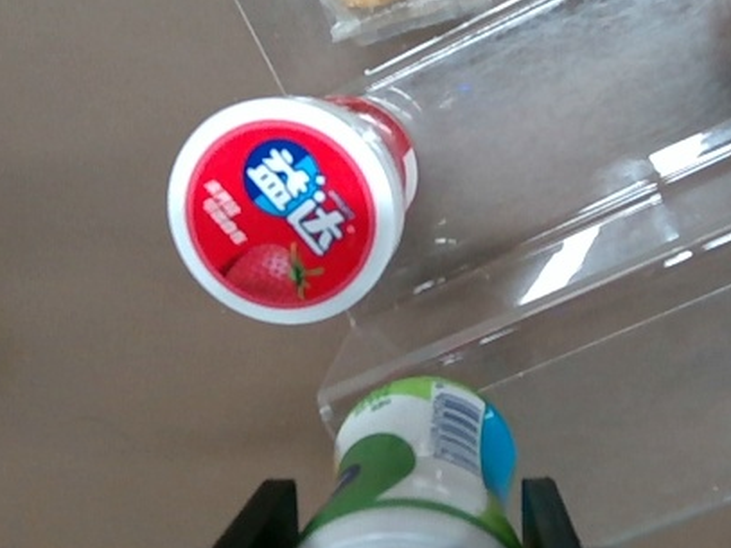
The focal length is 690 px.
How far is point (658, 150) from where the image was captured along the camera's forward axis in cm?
30.4

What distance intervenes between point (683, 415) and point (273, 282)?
12.0cm

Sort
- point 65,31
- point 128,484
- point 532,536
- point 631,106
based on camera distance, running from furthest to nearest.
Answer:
1. point 128,484
2. point 65,31
3. point 631,106
4. point 532,536

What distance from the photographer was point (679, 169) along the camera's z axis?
30.1 cm

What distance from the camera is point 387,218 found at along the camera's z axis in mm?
165

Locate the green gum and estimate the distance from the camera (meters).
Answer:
(410,545), 0.120 meters

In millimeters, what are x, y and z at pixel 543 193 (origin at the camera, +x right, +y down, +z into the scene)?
(84, -38, 319)

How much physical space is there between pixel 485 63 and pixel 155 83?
157 millimetres

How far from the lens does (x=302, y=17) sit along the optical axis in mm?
320

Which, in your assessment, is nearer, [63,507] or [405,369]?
[405,369]

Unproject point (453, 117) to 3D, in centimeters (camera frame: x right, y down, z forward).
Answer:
(4.1, -7.2, 31.7)

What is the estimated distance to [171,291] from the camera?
1.207ft

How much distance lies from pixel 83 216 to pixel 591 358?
275 millimetres

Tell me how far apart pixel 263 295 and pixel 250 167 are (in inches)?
1.21

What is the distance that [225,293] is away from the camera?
174 millimetres

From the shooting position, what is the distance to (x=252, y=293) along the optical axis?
173 millimetres

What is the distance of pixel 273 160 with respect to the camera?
163 mm

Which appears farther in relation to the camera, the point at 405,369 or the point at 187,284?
the point at 187,284
